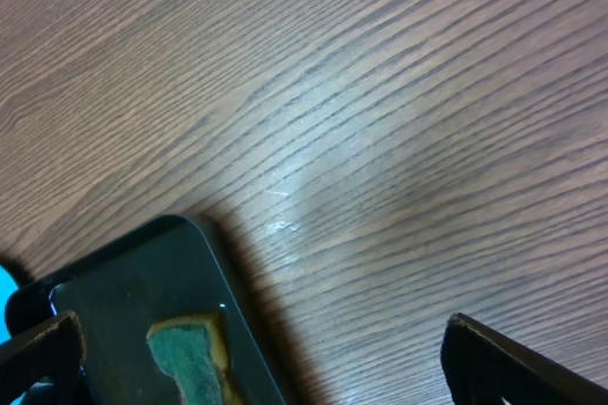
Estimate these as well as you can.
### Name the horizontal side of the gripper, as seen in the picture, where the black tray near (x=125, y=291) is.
left

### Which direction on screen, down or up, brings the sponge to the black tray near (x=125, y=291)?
up

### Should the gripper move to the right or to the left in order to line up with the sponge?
left

